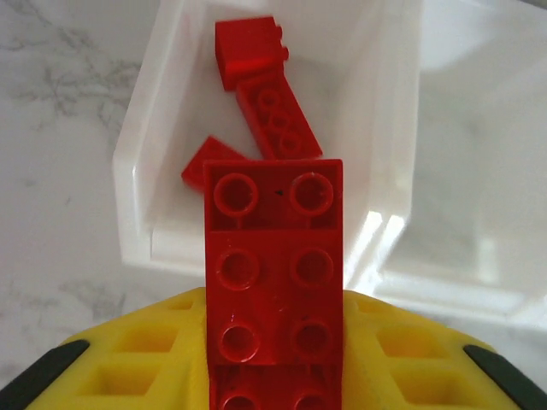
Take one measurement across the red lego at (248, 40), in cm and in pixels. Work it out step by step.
Real size ≈ 3.4 cm
Opposite edges: (243, 19), (256, 73)
Size in pixels = √((256 - 243)² + (73 - 19)²) = 56 px
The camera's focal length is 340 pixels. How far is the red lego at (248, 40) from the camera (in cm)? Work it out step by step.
Depth = focal length · real size / size in pixels = 340 · 3.4 / 56 = 20.6 cm
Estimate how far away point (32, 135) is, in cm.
21.0
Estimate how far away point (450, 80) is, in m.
0.248
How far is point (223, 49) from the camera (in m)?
0.206
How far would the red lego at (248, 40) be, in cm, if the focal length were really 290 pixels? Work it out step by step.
Depth = focal length · real size / size in pixels = 290 · 3.4 / 56 = 17.6 cm
